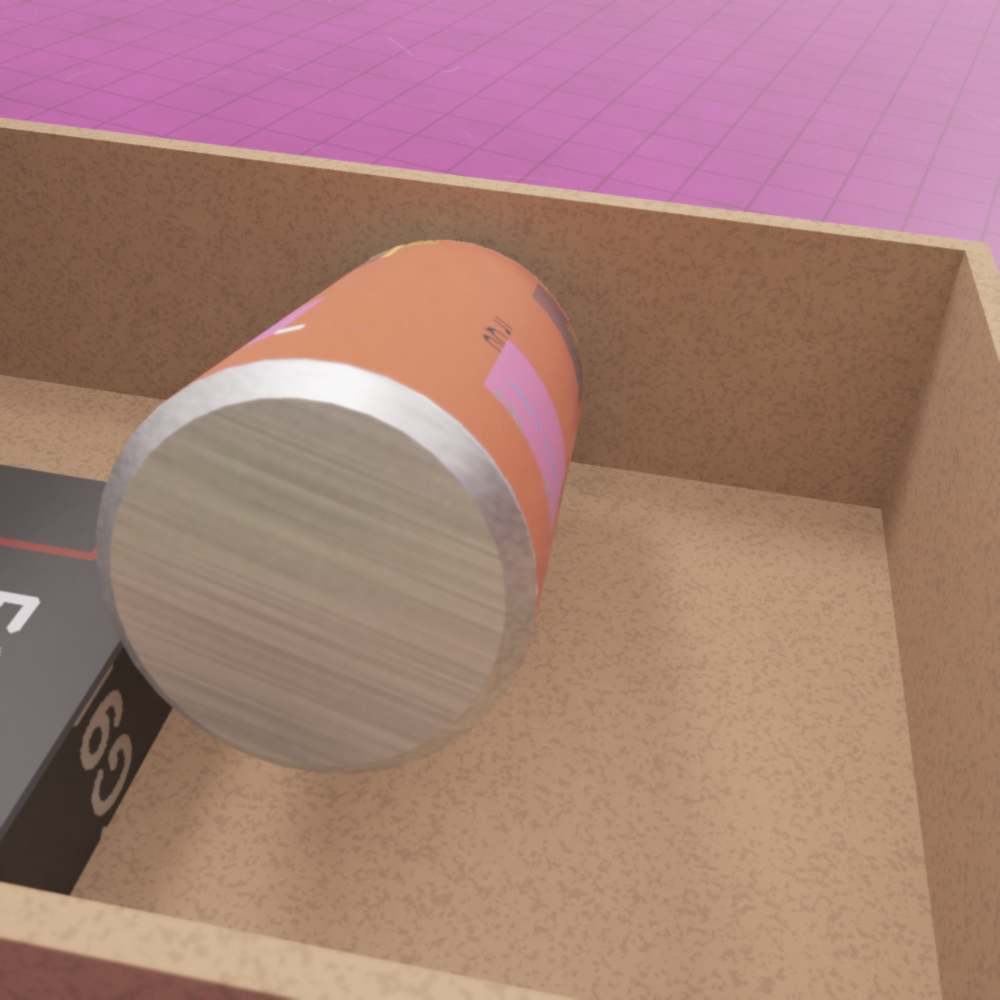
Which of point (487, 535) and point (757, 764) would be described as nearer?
point (487, 535)

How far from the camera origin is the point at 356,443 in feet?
0.52

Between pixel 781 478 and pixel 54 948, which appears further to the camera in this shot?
pixel 781 478

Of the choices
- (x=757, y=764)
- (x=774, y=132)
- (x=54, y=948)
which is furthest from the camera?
(x=774, y=132)

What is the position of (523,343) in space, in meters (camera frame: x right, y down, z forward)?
(0.004, -0.029, 0.216)

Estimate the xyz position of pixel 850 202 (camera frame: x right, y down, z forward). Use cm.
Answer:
(13.9, -11.8, 46.2)

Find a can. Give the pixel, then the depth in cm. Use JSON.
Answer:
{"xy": [351, 514], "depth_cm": 16.2}

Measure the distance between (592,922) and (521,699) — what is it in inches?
2.04

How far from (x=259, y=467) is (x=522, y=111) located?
401 mm

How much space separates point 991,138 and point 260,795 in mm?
464

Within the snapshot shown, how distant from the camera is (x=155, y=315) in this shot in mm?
304

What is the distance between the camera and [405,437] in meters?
0.16

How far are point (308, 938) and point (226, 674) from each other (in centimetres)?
5.3

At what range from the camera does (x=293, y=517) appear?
6.42 inches

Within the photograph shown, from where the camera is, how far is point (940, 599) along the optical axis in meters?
0.23

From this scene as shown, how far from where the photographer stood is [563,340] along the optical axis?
0.25m

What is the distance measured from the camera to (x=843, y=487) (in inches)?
11.69

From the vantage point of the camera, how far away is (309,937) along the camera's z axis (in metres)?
0.20
